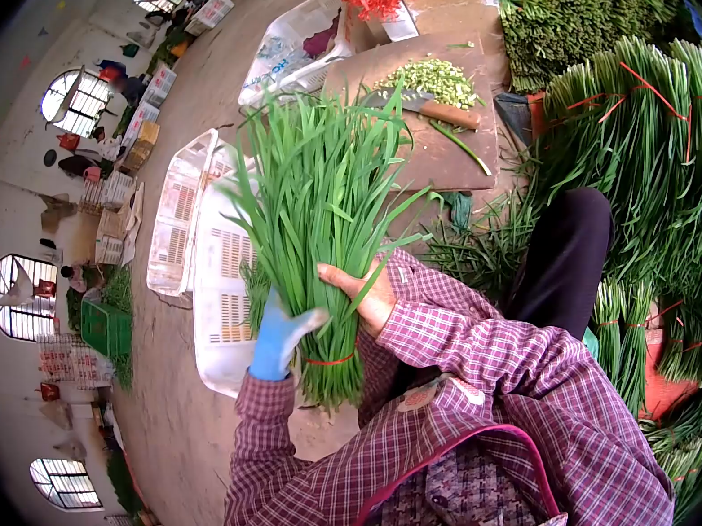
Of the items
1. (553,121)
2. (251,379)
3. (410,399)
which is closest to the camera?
(410,399)

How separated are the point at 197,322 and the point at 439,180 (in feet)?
2.638

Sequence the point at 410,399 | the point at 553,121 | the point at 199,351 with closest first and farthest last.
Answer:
the point at 410,399
the point at 553,121
the point at 199,351

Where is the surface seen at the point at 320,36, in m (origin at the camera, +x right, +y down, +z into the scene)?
(-0.149, -1.008, 0.918)

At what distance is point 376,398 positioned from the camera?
0.460 metres

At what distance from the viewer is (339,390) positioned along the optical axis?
0.396 metres

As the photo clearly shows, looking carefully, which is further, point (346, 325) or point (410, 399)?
point (346, 325)

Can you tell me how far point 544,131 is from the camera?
0.601m

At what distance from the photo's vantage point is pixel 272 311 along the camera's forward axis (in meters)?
0.341

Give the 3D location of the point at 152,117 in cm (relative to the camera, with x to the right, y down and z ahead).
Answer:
(-240.1, -170.0, 230.6)

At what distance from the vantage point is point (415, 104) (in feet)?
1.448

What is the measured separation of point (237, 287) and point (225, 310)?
9.9cm

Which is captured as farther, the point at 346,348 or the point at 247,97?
the point at 247,97

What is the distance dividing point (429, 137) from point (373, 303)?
0.322 metres

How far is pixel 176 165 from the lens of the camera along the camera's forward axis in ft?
3.621

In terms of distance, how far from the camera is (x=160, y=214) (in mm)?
1093

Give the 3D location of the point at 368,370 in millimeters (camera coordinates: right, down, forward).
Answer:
(31, 202, 488)

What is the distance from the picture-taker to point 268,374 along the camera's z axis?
0.324m

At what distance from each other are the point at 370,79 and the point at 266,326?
0.561m

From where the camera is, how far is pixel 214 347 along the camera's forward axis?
2.668 ft

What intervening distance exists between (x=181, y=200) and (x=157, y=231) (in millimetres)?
199

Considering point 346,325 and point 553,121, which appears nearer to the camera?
point 346,325

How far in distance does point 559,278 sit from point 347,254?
30.1cm
